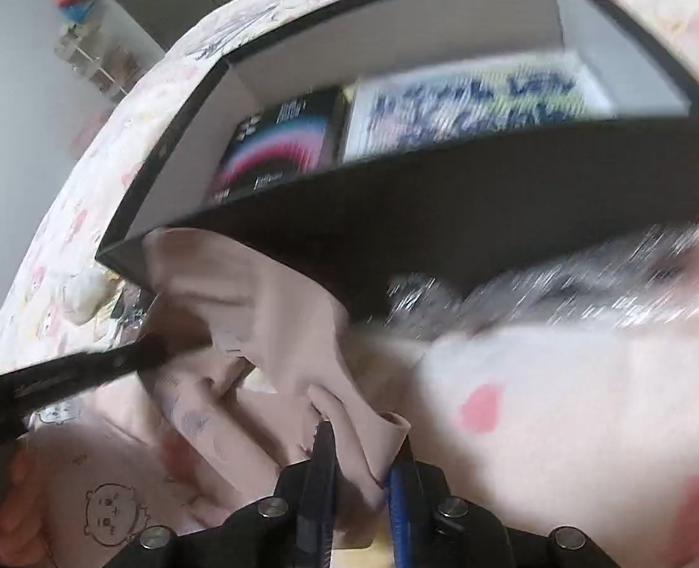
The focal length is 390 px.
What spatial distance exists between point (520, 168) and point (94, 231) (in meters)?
0.558

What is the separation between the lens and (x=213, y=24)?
95.1 centimetres

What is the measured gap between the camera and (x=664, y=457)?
0.075 m

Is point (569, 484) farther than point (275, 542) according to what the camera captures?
Yes

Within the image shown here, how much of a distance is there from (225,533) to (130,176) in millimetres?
598

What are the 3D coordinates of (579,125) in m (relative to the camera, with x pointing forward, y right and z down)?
(0.073, 0.052, -0.039)

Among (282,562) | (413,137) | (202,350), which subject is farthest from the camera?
(413,137)

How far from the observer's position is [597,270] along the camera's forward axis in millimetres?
108

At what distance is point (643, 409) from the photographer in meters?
0.088

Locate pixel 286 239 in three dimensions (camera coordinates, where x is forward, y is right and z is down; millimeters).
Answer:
(130, -21, -15)

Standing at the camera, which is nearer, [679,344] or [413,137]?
[679,344]

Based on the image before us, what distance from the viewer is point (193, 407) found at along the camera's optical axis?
146 mm

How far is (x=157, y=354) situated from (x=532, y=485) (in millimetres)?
161

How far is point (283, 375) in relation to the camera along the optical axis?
134 mm

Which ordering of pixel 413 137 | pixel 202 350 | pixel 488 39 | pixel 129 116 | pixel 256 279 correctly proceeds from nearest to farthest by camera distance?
pixel 256 279 < pixel 202 350 < pixel 413 137 < pixel 488 39 < pixel 129 116

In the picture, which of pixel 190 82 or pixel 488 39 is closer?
pixel 488 39

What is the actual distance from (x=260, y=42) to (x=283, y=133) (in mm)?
108

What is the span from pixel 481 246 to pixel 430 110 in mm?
120

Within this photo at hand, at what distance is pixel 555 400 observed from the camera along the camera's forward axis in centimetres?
10.7

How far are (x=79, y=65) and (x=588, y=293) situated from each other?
2767mm

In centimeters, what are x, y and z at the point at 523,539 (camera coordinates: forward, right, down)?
(6.2, 3.6, 5.2)

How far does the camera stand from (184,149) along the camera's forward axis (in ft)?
0.790

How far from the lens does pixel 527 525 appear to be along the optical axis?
0.087 m
